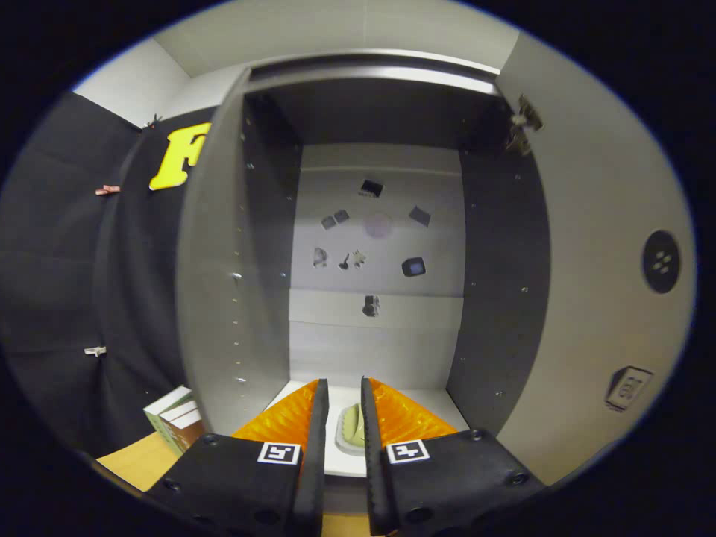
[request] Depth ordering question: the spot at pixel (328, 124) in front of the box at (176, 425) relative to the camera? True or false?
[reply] False.
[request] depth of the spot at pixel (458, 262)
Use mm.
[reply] Roughly 473 mm.
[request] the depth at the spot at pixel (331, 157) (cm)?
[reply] Roughly 50.8 cm.
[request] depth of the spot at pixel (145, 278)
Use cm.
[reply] Roughly 59.4 cm.
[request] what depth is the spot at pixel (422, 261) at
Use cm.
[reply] Roughly 48.1 cm.
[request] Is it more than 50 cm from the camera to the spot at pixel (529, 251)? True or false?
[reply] False.
